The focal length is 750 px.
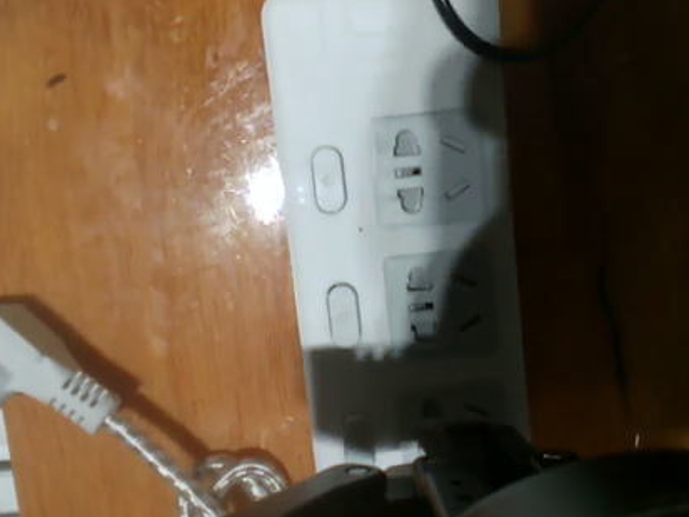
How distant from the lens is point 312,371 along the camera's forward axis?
23.5 centimetres

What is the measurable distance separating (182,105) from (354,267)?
0.084 metres

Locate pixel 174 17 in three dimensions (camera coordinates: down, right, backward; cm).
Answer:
(-8.0, -5.7, -25.3)

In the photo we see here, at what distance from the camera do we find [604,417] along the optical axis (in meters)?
0.268

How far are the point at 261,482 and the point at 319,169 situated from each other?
11.6 centimetres

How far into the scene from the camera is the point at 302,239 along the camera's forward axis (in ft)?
0.751

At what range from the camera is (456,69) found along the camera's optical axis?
0.222 m

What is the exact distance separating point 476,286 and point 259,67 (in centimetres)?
10.3

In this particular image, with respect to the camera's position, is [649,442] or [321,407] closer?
[321,407]

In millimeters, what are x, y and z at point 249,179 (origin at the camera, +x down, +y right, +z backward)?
(-27, -33, -259)

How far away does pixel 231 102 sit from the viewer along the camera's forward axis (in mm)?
256

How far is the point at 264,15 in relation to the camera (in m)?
0.224

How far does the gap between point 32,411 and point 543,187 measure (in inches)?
7.77

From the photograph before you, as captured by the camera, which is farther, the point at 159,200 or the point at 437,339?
the point at 159,200

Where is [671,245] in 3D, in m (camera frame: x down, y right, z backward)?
(-0.004, 0.112, -0.259)

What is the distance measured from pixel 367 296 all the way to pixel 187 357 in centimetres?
7.7

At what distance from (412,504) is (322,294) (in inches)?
4.14

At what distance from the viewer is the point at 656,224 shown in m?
0.258

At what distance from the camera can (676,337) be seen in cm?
26.3

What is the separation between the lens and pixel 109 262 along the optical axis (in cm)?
26.4

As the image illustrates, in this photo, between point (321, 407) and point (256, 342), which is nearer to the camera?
point (321, 407)
